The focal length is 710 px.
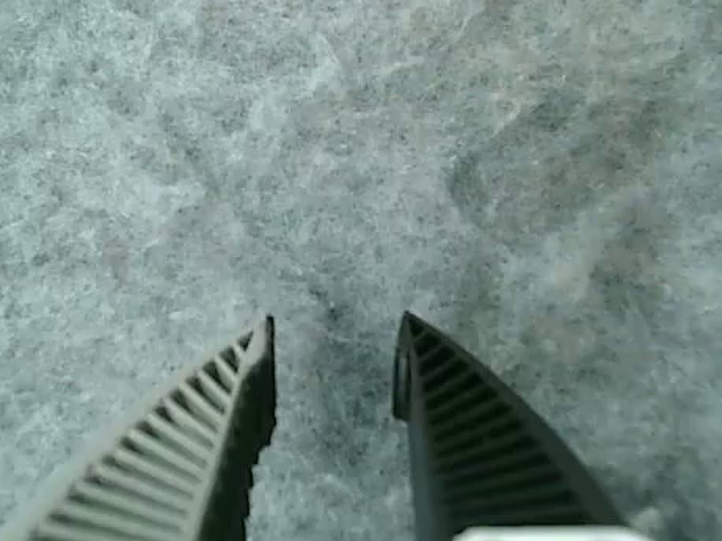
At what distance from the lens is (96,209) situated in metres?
0.16

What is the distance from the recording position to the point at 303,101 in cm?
16.2

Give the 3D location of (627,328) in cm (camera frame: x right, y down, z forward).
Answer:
(5.4, 1.2, 14.5)

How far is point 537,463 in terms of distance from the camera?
96 mm

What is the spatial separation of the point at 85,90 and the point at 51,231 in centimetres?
3.5

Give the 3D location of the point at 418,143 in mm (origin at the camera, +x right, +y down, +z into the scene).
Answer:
(13, -28, 158)

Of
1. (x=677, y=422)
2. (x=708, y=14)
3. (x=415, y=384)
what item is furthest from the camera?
(x=708, y=14)

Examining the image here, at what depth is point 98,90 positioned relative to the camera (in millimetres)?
166

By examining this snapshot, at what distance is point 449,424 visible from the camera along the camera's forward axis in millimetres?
105

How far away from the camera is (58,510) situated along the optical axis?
0.09 m

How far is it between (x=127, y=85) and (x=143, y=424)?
0.10m

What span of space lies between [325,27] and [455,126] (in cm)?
4.0

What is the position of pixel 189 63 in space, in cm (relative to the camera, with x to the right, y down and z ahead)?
(-4.1, -4.9, 16.6)

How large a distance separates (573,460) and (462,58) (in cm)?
10.0

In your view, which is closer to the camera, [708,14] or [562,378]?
[562,378]

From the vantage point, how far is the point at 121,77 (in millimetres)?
166

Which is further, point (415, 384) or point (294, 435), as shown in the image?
point (294, 435)

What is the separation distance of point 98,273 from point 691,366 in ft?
0.41

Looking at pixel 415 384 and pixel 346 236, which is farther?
pixel 346 236

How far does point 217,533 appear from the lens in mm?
87

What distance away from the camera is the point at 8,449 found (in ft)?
0.48

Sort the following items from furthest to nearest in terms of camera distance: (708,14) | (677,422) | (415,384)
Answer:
(708,14) → (677,422) → (415,384)
